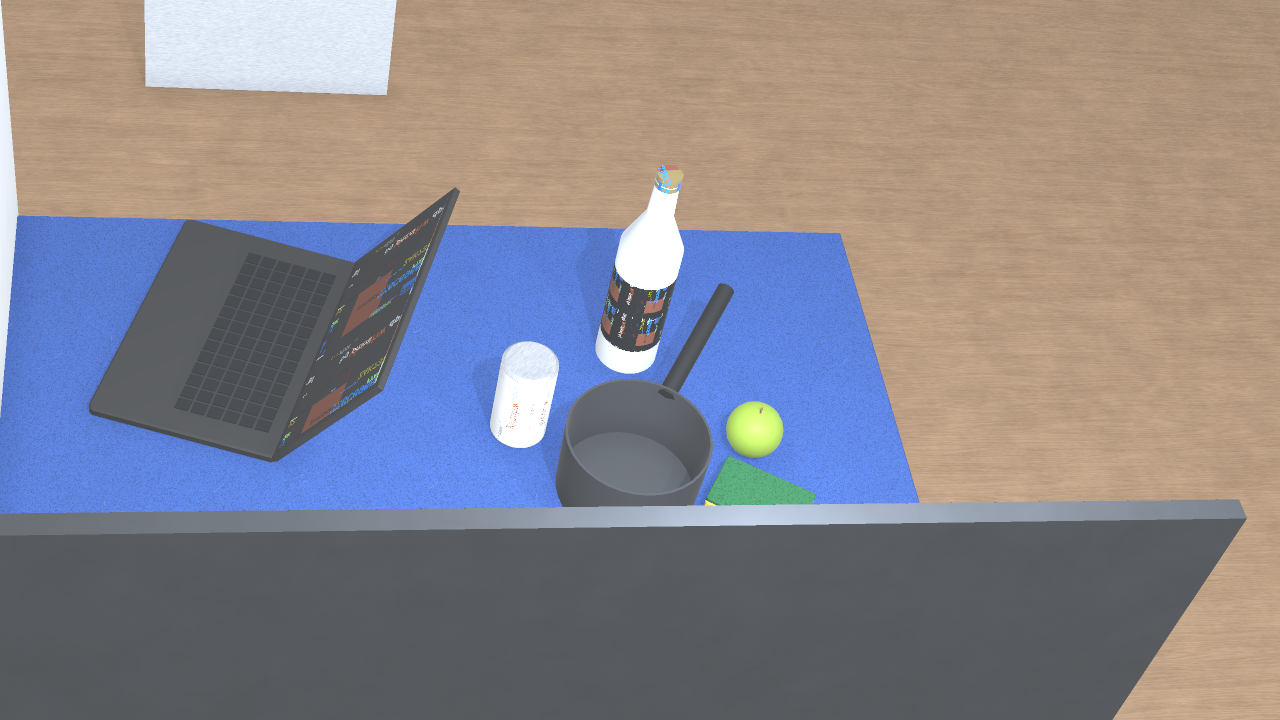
[request] Is the can small enough across to fit a 0.13 metres opening? True or false?
[reply] true
[request] What's the depth of the can in this frame? Round it.
[reply] about 2.2 metres
[request] If you measured straight from the laptop at pixel (266,336) to the bottle at pixel (643,281) with a ruler, what would you get? Round it.
[reply] about 0.5 metres
